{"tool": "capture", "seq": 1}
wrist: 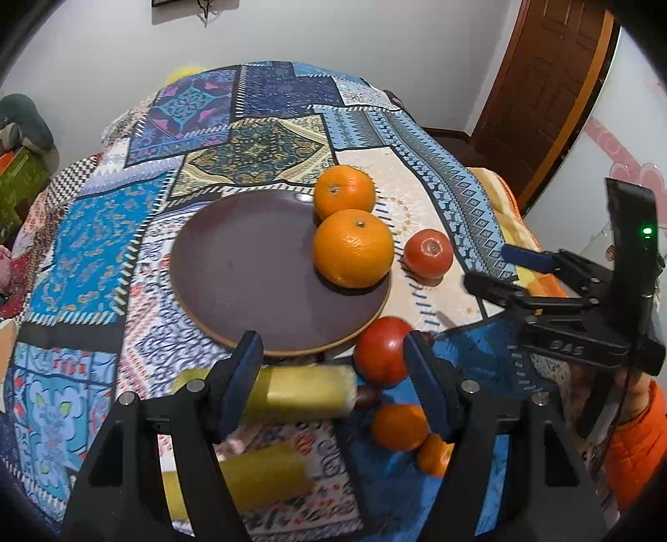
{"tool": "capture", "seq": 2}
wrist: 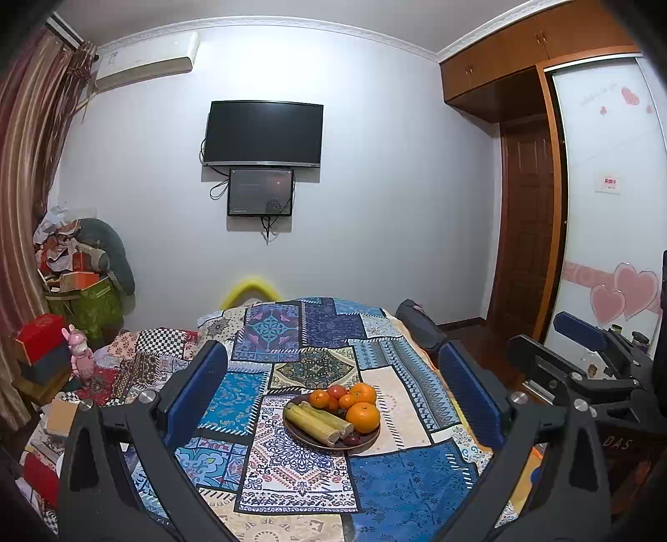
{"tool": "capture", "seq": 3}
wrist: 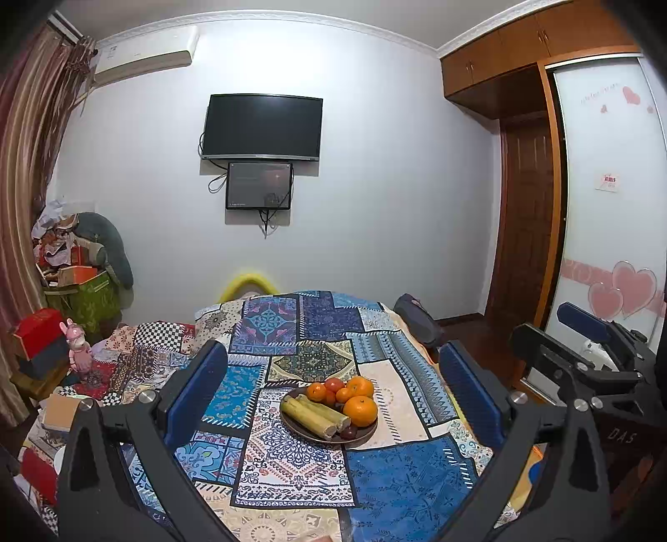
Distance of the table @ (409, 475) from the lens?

29.9 centimeters

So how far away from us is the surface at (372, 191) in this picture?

169.2 centimeters

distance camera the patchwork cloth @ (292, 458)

32.8 centimeters

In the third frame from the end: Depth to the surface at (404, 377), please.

16.0 centimeters

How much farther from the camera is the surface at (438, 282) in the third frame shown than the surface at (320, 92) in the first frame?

161.2 centimeters

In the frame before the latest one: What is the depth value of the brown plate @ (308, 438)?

38.3 centimeters

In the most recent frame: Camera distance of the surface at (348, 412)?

42.7 centimeters

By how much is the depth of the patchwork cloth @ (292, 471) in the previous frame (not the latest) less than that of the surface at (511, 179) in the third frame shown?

150.6 centimeters

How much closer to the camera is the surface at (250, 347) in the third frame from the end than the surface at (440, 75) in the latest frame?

150.7 centimeters

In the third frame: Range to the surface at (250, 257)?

156.7 centimeters

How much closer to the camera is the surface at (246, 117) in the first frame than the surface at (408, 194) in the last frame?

141.0 centimeters

